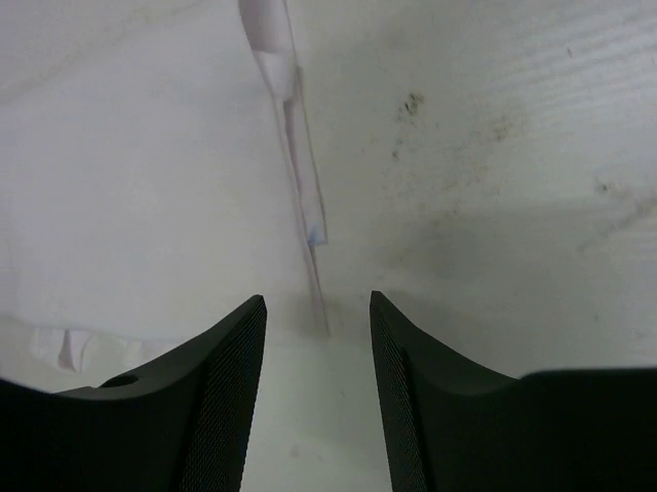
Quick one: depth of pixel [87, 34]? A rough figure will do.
It's 23 cm away.

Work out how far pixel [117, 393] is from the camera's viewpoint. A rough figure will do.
Somewhere near 6 cm.

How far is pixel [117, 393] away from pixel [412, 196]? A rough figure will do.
approx 12 cm

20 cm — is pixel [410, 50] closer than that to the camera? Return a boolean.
true

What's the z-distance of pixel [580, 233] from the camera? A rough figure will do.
Around 13 cm.

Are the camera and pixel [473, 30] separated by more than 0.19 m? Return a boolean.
false

